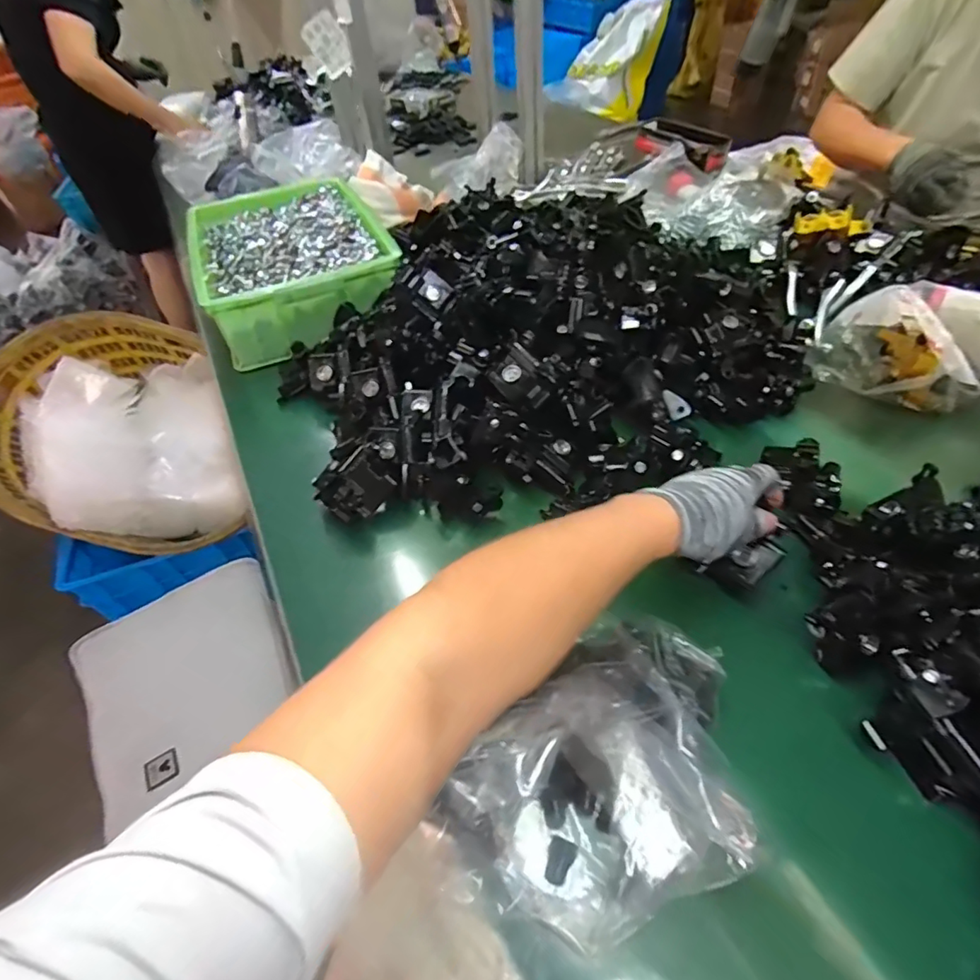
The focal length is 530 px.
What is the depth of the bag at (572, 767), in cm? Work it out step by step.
Endpoints: (482, 892), (722, 666)
Real span ~ 21.4 cm
Span in the image = sqrt((722 - 482)**2 + (892 - 666)**2) = 330 px
Depth = focal length * real span / span in the image = 530 * 21.4 / 330 = 34.4 cm
